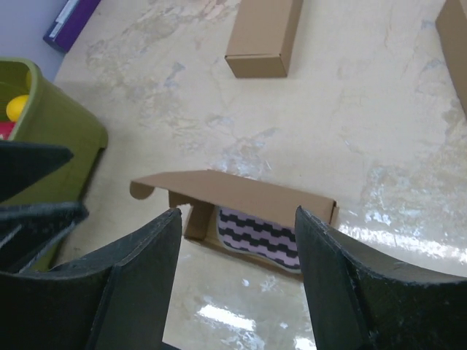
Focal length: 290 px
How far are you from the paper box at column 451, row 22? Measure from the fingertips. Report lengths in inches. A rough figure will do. 16 inches
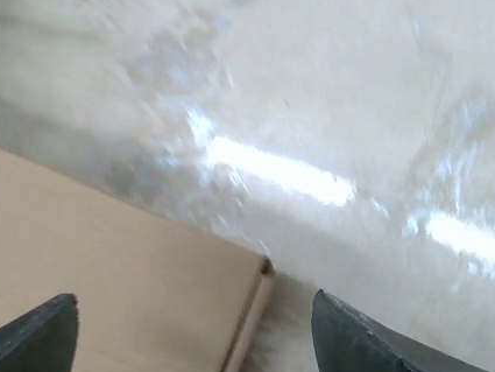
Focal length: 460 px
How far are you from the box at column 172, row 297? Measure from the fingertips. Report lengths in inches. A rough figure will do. 3 inches
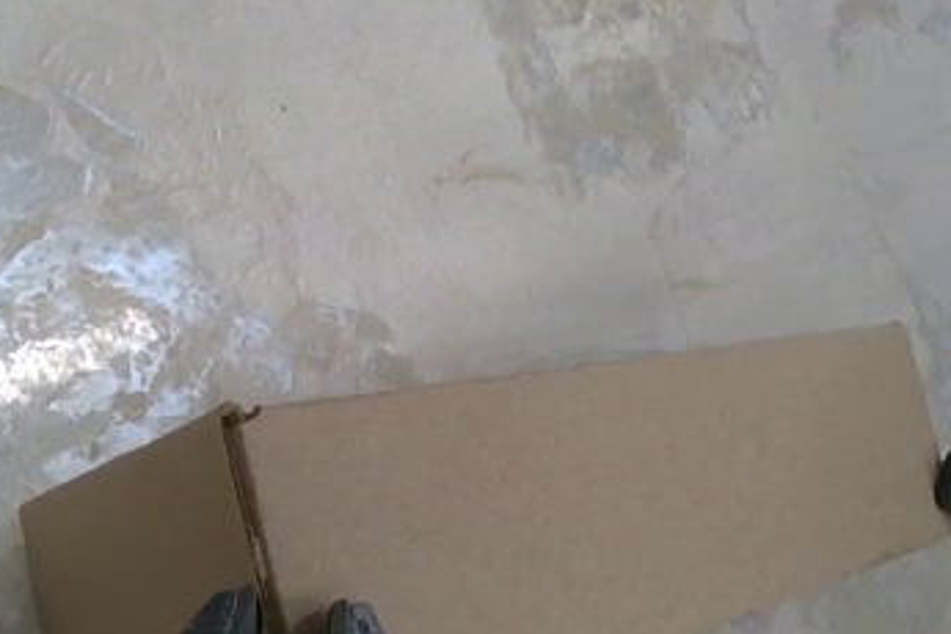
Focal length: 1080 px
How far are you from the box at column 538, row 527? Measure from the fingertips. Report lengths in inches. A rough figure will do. 2 inches
